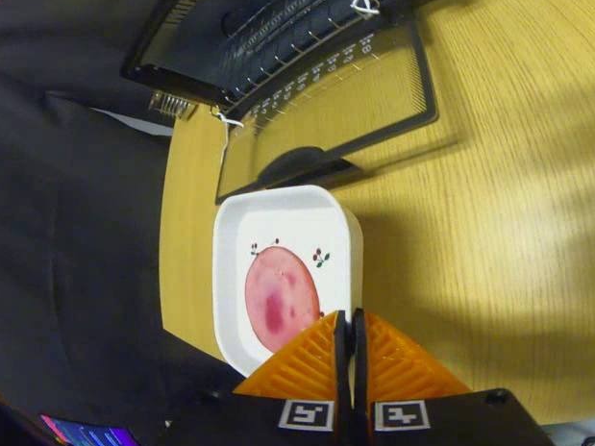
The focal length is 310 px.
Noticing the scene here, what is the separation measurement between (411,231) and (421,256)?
21 millimetres

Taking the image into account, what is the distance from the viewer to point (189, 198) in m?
0.502

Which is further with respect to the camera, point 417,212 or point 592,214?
point 417,212

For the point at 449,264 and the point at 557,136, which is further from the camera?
the point at 449,264

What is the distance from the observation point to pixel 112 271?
622 mm

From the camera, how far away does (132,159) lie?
66.5 centimetres

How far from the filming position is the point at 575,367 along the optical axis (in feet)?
0.344

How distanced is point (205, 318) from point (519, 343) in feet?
1.301

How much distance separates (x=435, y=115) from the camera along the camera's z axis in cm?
14.3

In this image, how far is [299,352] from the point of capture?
0.375 feet

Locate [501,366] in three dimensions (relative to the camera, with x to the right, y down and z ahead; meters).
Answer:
(0.119, 0.111, 0.143)

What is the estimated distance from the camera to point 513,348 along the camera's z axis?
0.140m

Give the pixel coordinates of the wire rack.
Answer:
[303, 29]

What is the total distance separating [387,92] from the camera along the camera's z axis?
197 mm

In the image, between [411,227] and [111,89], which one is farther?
[111,89]

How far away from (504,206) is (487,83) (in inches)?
3.90

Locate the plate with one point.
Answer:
[274, 221]

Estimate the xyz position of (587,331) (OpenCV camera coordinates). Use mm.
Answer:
(156, 81, 105)

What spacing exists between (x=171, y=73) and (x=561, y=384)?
46.6 centimetres
